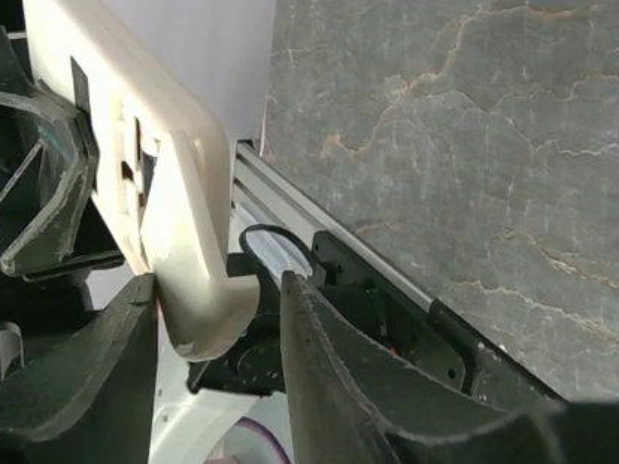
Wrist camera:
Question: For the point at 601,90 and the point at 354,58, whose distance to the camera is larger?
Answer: point at 354,58

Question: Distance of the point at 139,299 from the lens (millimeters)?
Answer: 121

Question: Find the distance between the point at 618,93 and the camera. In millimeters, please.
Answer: 307

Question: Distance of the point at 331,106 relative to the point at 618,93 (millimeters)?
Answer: 258

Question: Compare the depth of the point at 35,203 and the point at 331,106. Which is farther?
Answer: point at 331,106

